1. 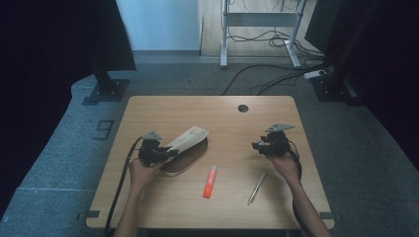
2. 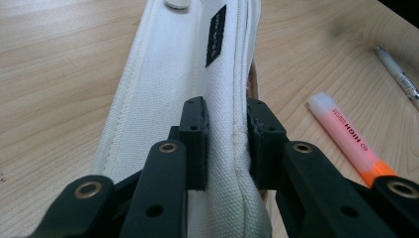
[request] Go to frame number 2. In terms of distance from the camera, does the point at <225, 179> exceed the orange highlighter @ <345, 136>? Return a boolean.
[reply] False
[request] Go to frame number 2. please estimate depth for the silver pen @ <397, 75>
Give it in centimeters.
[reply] 28.9cm
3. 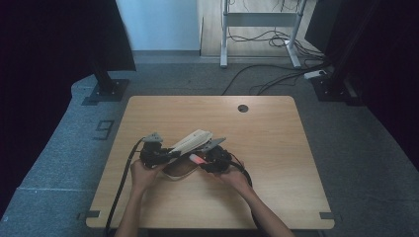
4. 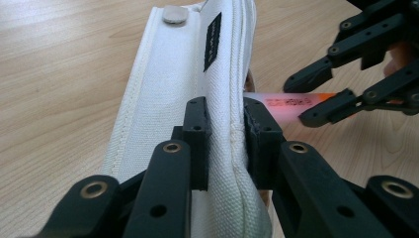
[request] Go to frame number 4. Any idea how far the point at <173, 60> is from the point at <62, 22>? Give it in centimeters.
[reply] 11.6cm
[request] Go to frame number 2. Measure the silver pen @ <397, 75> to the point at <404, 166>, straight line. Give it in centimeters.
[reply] 14.4cm
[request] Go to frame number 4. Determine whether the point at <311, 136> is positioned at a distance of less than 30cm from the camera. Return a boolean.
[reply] True
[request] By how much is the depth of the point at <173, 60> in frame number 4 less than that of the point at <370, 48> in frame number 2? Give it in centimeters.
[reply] 12.1cm
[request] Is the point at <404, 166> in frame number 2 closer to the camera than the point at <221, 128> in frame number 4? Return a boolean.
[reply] False
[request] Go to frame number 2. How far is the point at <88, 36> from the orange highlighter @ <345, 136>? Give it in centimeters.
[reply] 24.8cm
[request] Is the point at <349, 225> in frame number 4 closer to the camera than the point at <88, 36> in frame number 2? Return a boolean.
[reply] True
